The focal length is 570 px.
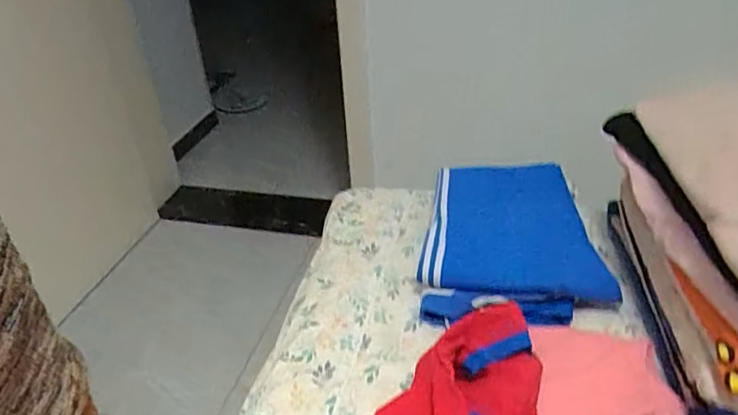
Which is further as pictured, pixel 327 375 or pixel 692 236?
pixel 327 375

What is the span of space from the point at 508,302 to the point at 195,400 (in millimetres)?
1003

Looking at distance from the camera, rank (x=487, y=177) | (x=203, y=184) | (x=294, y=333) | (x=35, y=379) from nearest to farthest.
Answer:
1. (x=35, y=379)
2. (x=294, y=333)
3. (x=487, y=177)
4. (x=203, y=184)

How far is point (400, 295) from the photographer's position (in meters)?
0.982

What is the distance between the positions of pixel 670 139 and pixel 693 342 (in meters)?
0.318

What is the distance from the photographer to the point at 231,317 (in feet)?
5.789

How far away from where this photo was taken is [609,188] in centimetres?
108.1

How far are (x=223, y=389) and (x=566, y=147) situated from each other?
1.090 m

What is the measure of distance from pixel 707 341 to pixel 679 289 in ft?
0.308

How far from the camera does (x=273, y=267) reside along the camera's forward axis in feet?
6.694

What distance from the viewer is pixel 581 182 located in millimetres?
1111

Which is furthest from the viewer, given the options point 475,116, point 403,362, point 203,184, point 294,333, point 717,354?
point 203,184

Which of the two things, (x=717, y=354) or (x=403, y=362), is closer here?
(x=717, y=354)

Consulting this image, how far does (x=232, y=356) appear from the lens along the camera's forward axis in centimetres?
166.5

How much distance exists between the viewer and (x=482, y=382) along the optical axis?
0.783 meters

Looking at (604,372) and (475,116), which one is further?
(475,116)

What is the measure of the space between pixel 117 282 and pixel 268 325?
1.585 ft

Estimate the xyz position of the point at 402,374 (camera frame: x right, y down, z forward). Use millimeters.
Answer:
(49, 244, 841)

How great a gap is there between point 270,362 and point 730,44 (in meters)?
0.836

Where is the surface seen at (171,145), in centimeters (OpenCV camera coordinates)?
(-90.7, -28.6, 263.8)

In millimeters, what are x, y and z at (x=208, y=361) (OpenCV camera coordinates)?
(-461, 444, 1650)

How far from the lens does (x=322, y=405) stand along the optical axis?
0.795 metres

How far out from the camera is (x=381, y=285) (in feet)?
3.324
